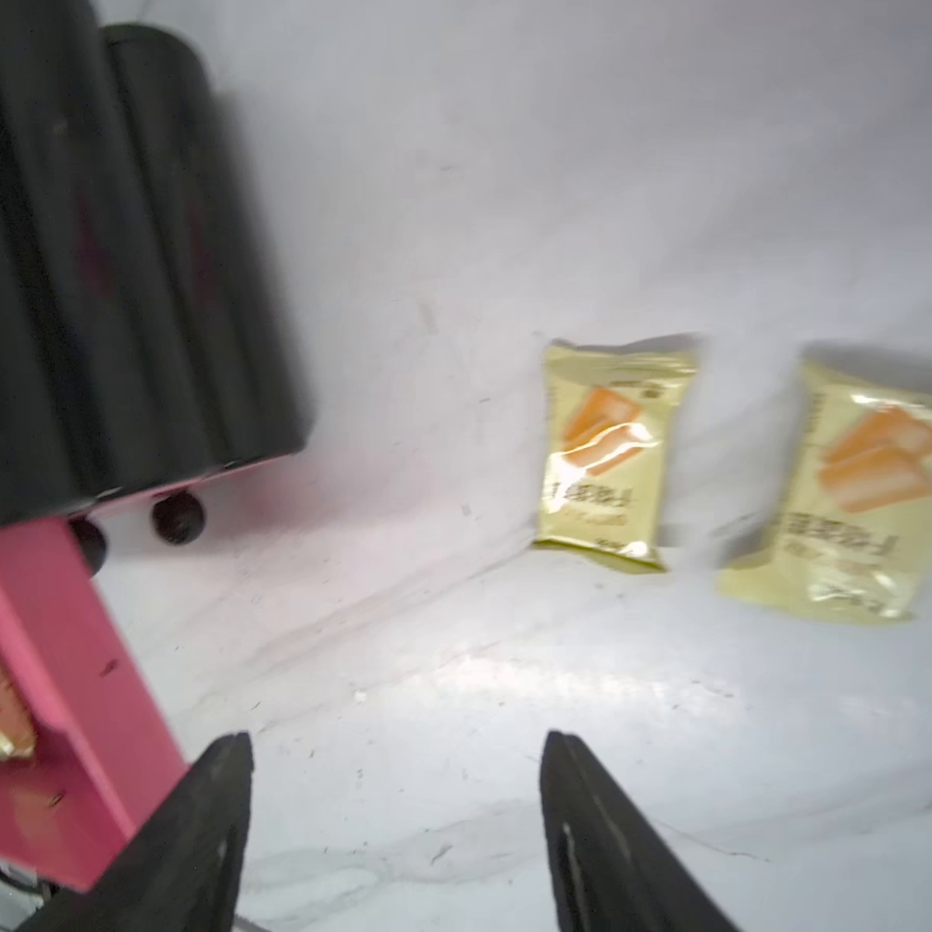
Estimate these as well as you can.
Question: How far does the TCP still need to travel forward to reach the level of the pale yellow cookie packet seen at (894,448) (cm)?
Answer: 8.0

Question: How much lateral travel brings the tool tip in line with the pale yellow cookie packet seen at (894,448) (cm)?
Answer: right: 14.5

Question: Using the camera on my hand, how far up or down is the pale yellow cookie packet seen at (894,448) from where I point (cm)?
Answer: up: 2.3

